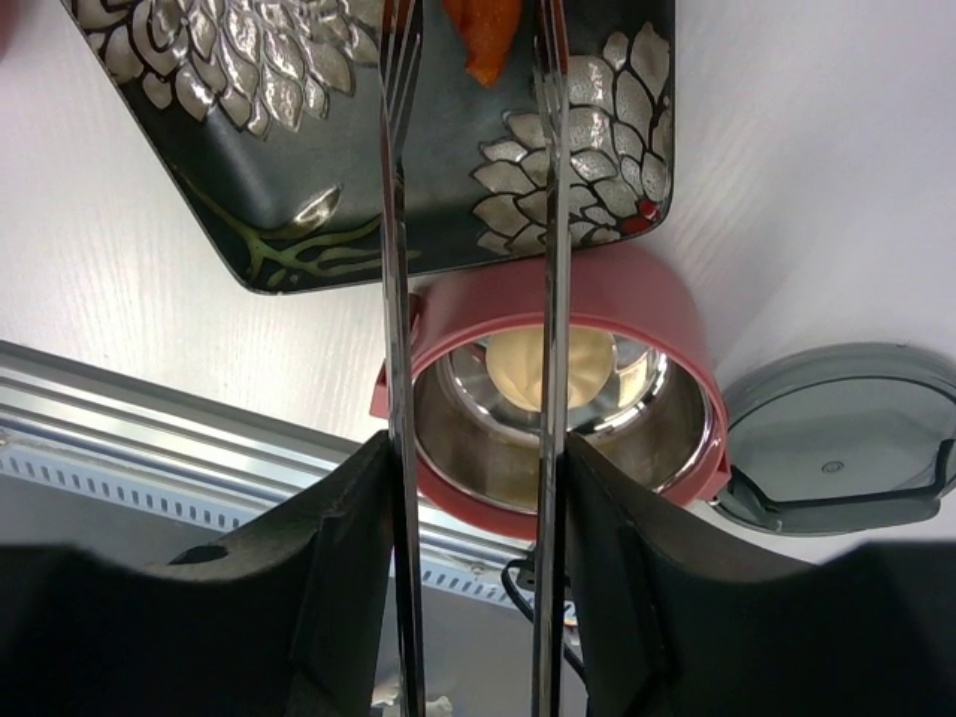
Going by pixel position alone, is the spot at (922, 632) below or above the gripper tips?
below
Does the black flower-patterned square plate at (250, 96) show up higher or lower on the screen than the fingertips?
higher
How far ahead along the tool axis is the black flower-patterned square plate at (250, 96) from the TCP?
13.9 centimeters
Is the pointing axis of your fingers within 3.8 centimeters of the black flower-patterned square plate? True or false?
false
